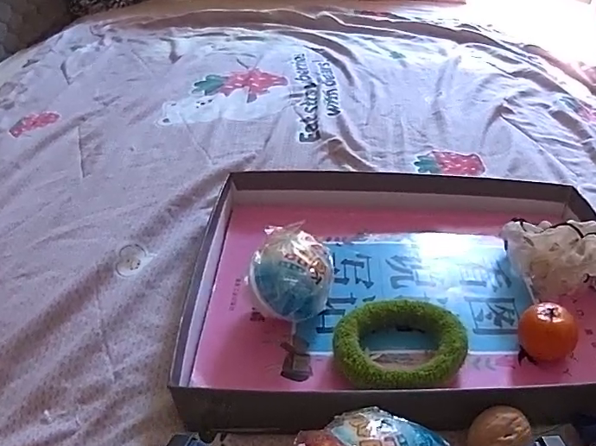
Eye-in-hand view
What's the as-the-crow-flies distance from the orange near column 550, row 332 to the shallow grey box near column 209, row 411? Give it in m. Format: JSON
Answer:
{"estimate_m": 0.199}
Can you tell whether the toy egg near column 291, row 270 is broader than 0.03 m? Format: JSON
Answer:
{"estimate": true}
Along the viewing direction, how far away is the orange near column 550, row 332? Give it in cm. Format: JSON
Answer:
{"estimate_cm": 30.7}
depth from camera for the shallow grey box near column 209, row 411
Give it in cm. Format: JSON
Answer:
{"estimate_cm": 26.3}
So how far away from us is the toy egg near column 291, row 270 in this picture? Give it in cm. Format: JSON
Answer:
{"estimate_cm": 30.0}
